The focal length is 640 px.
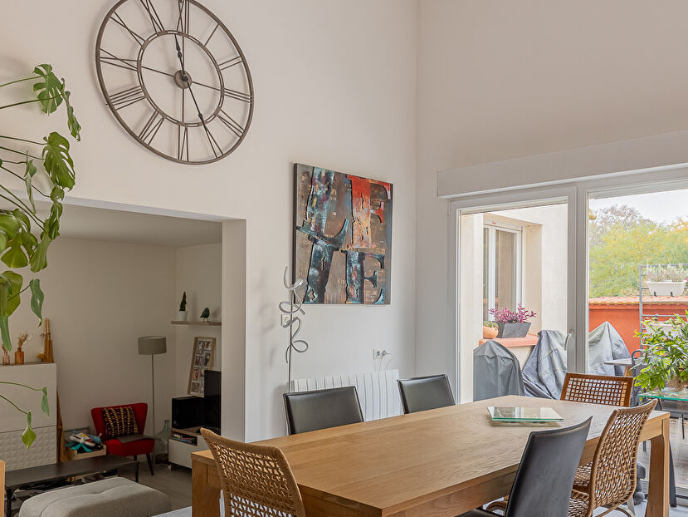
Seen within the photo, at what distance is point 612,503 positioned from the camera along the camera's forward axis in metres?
2.41

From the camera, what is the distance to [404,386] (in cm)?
344

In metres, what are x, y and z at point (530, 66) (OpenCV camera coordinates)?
(1.36, -1.37, 4.70)

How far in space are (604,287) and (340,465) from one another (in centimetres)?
299

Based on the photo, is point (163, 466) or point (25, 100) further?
point (163, 466)

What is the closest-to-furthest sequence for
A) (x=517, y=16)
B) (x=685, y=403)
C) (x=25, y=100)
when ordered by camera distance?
(x=25, y=100), (x=685, y=403), (x=517, y=16)

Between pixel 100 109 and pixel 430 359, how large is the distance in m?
3.04

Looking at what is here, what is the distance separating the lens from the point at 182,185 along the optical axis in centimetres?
372

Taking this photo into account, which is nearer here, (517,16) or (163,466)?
(517,16)

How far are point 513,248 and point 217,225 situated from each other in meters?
2.69

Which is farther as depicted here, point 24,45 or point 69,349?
point 69,349

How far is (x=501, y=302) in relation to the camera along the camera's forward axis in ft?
16.0

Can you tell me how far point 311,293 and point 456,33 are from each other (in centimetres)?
242

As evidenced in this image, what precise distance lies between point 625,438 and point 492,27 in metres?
3.48

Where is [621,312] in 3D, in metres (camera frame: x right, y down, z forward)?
(1.90, 0.37, 4.28)

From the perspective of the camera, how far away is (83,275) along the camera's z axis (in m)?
7.45

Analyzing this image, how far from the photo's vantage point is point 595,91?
4.37 meters

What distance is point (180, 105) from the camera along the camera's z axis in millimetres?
3734

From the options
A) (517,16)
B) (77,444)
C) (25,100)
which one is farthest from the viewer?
(77,444)

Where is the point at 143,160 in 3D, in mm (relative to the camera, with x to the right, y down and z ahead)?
(-1074, -513, 3545)

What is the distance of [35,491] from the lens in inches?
249

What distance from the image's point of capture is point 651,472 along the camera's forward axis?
293 centimetres

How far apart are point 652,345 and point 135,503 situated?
3.76 m
